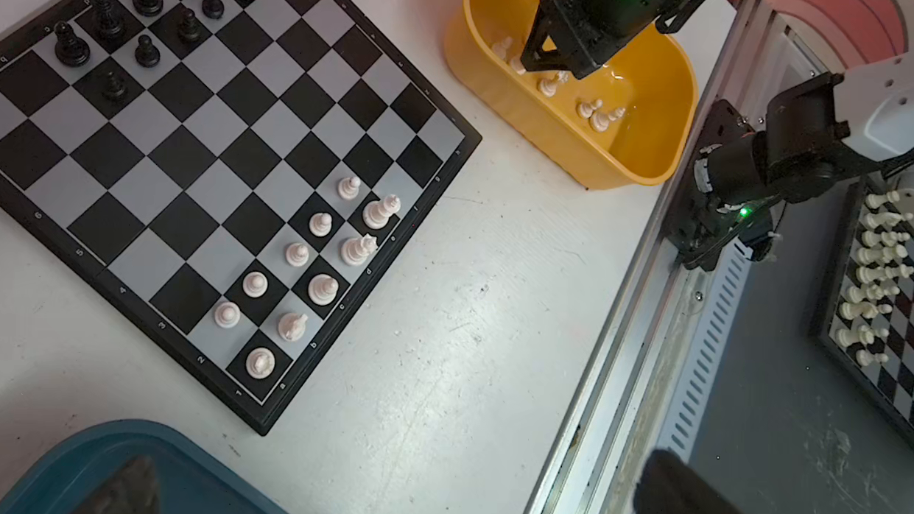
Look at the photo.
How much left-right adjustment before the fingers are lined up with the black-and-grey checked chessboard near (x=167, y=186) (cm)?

Left: 14.8 centimeters

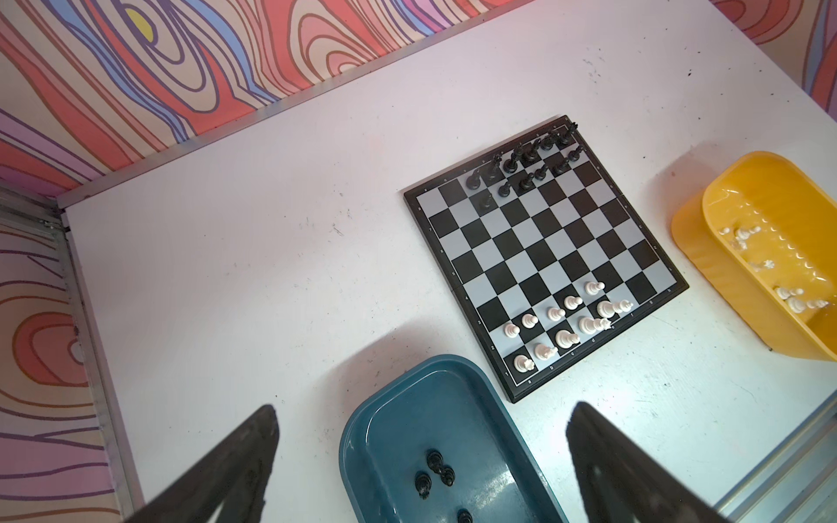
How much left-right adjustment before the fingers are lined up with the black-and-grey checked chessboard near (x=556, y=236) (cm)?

Right: 19.0 centimeters

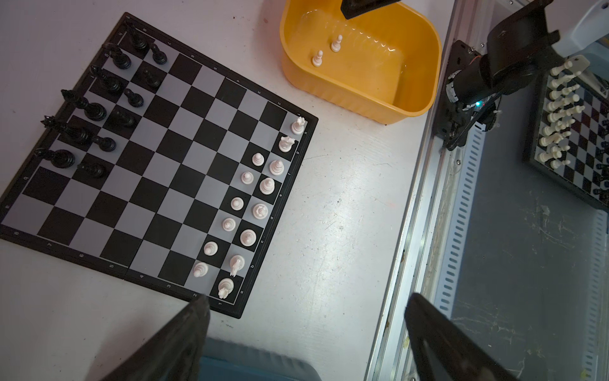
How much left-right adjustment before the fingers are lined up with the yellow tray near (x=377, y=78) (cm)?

Right: 13.2 centimeters

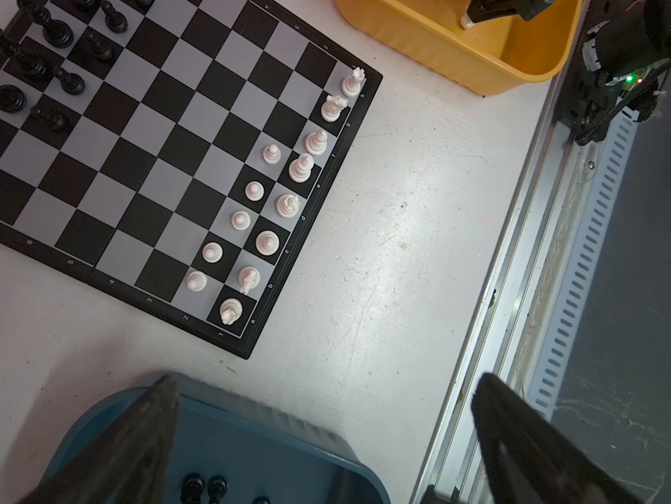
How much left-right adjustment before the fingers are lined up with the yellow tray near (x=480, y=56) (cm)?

Right: 14.7 centimeters

